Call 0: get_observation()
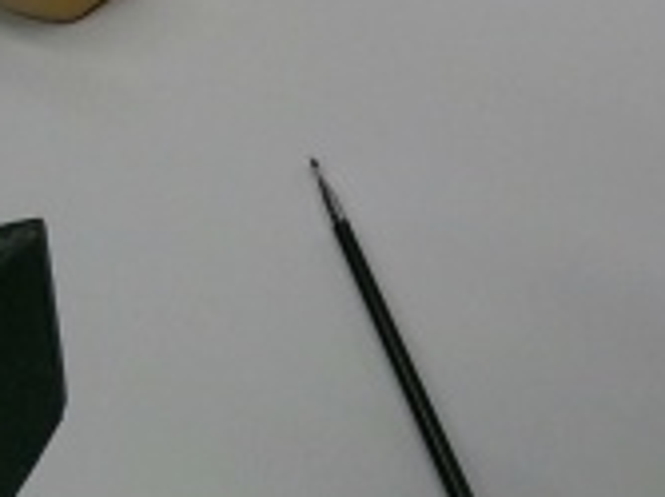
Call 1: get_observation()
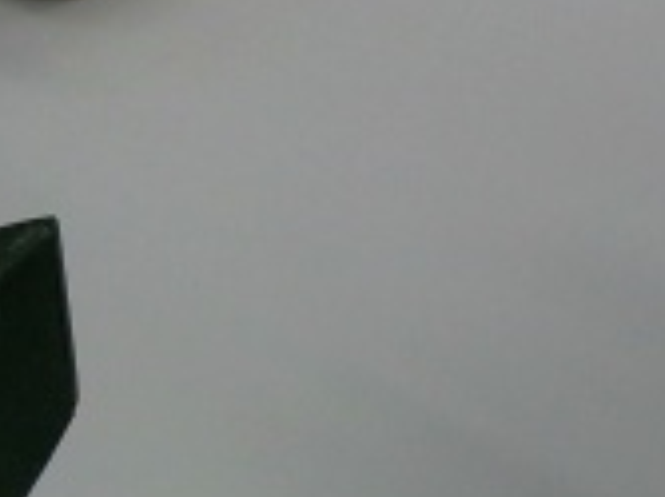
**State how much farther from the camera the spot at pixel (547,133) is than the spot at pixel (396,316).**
44 mm

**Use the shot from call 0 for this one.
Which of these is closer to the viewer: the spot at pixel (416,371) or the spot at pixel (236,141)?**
the spot at pixel (416,371)

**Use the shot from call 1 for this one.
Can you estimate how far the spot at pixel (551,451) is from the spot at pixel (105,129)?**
203 mm

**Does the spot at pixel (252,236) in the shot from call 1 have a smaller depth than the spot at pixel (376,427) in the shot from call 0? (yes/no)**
no

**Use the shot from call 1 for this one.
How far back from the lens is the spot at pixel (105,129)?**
328 mm

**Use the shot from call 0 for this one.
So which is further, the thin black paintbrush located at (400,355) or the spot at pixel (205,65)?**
the spot at pixel (205,65)

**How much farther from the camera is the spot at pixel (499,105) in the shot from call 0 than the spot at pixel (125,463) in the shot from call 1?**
91 mm

